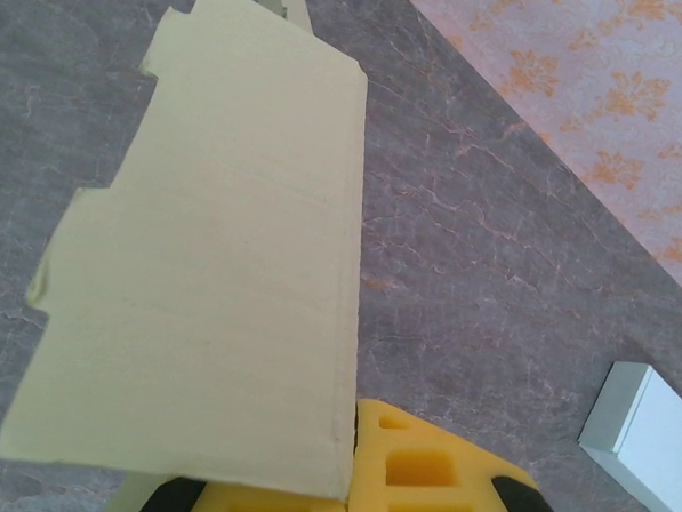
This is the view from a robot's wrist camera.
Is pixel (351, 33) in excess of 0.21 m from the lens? yes
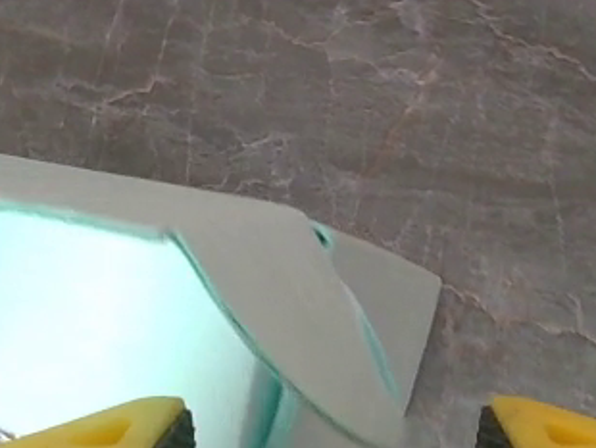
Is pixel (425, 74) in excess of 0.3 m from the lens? no
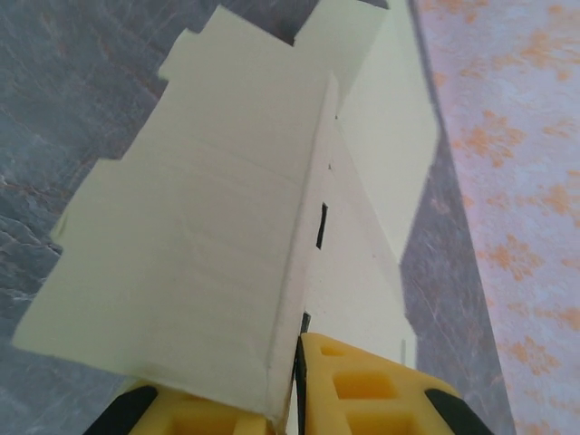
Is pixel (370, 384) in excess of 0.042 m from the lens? yes
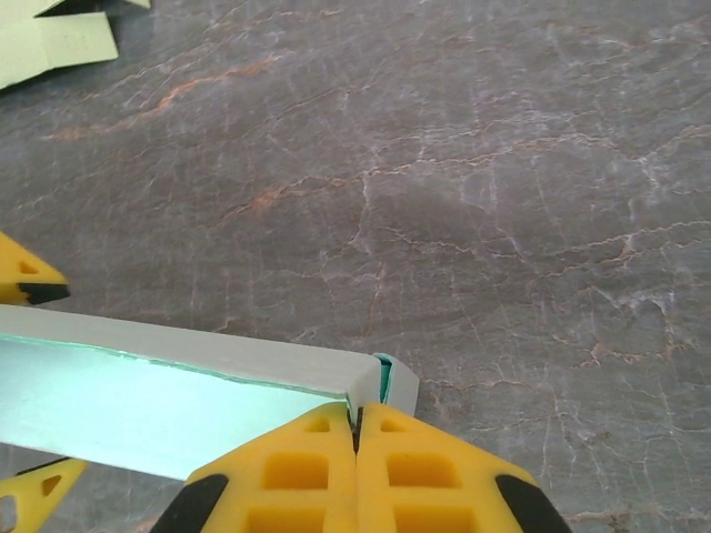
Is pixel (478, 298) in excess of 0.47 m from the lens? no
